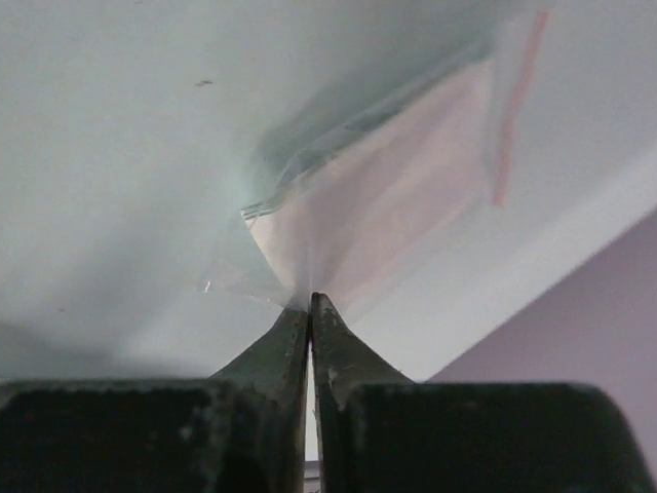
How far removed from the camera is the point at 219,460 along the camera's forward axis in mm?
31

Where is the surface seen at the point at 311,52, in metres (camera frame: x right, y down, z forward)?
(-0.004, -0.050, 0.113)

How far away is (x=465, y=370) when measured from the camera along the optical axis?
1.163 feet

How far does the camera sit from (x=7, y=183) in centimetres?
10.1

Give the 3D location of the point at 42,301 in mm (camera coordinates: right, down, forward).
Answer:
(-86, 17, 128)

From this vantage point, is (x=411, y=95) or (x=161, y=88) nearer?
(x=161, y=88)

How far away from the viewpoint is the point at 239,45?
0.339ft

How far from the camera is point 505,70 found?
0.148 meters

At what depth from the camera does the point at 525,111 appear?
167 mm

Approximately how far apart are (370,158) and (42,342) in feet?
0.404

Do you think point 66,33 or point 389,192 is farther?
point 389,192

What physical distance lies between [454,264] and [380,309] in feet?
0.144

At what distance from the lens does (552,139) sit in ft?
0.618

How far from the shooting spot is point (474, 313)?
0.285 m

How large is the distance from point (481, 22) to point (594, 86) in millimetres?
75

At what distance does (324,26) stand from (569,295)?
1.008 feet

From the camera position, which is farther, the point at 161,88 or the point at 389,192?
the point at 389,192
